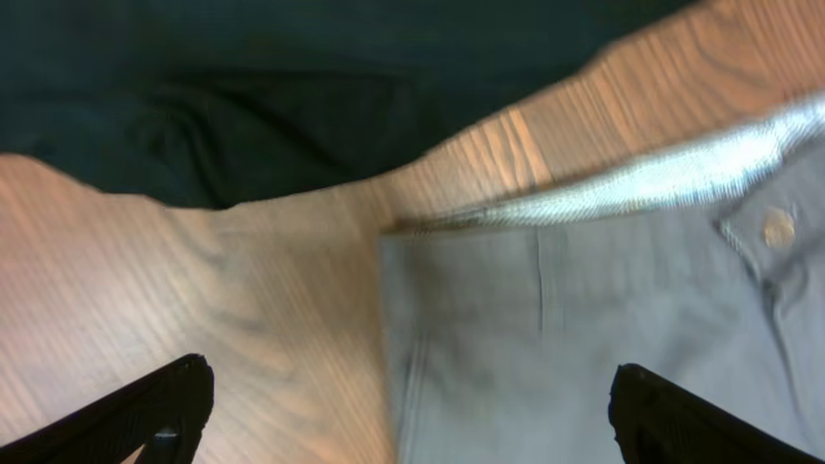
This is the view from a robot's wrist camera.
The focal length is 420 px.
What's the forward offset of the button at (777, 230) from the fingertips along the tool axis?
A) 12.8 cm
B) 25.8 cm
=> A) 12.8 cm
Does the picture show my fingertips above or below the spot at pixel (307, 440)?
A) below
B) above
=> B) above
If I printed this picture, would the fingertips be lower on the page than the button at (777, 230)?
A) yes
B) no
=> A) yes
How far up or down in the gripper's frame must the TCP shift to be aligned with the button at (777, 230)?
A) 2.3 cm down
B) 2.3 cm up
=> A) 2.3 cm down
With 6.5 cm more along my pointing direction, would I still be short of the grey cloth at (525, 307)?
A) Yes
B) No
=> A) Yes
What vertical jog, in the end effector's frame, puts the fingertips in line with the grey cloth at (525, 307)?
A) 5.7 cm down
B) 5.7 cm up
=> A) 5.7 cm down
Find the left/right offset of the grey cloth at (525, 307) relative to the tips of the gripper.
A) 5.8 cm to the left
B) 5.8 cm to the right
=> B) 5.8 cm to the right
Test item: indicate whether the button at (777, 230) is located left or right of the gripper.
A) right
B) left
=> A) right
